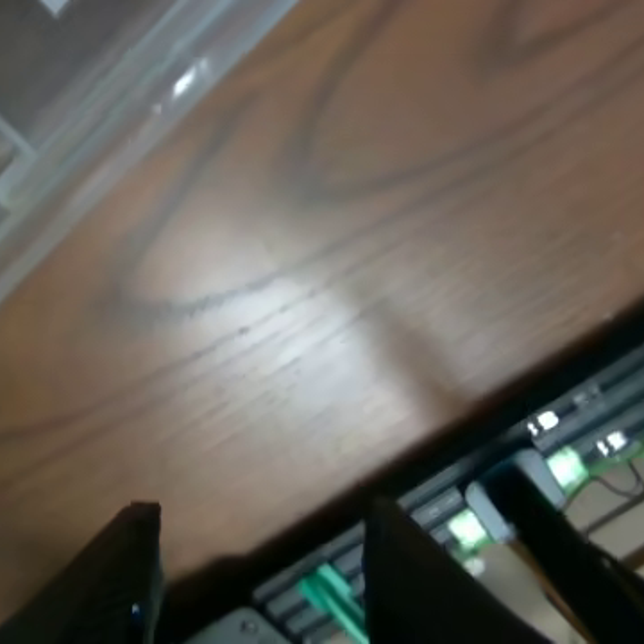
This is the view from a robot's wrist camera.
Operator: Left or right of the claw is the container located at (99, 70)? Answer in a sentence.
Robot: The side of the gripper that the container located at (99, 70) is on is the left.
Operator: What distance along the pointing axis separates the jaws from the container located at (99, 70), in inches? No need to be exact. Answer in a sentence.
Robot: To be level with the container located at (99, 70), the gripper must still advance 6 inches.
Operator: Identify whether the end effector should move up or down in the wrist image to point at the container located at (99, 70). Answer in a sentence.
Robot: In the wrist camera image, pointing straight at the container located at (99, 70) requires the gripper to move up.
